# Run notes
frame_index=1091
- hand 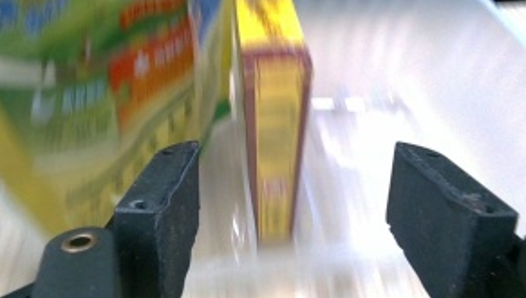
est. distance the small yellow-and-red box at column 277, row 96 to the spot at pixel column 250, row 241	115 mm
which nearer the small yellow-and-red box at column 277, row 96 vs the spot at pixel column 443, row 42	the small yellow-and-red box at column 277, row 96
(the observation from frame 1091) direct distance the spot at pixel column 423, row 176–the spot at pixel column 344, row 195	166 mm
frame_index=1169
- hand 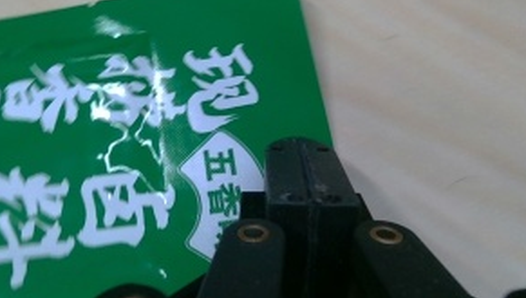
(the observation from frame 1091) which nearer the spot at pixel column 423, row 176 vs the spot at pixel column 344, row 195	the spot at pixel column 423, row 176
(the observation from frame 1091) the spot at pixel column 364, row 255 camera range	222 mm
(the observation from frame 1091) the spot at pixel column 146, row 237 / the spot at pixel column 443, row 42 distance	235 mm
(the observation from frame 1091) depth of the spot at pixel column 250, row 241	228 mm
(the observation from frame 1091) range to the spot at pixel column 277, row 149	158 mm
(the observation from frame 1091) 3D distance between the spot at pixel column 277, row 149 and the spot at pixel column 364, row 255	101 mm
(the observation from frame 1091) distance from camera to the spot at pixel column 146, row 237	68 mm
